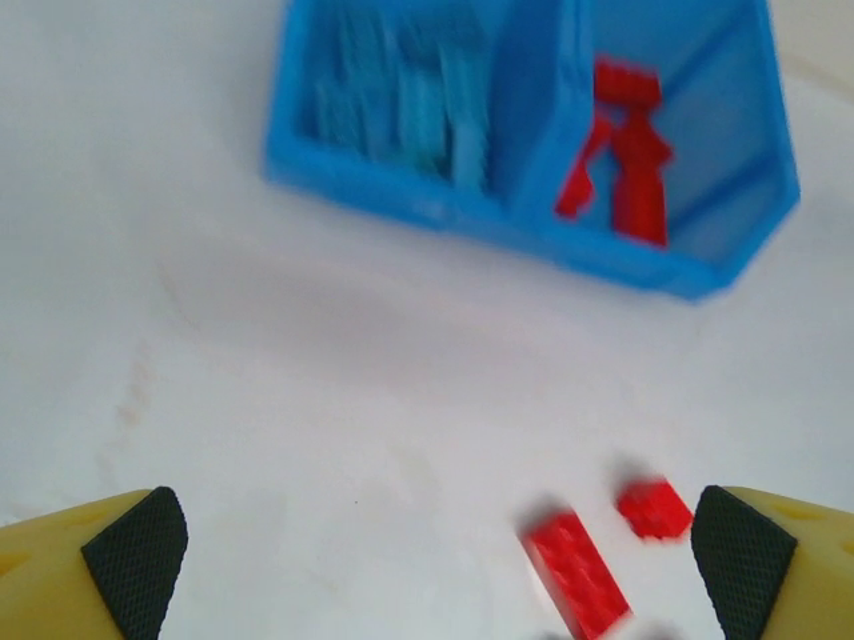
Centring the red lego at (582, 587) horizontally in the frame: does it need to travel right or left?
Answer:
left
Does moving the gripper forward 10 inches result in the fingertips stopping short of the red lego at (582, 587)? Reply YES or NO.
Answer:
NO
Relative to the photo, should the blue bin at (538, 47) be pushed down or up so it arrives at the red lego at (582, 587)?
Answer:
down
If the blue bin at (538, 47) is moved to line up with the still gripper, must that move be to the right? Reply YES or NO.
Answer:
NO
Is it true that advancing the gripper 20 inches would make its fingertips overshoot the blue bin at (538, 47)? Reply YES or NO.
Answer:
YES
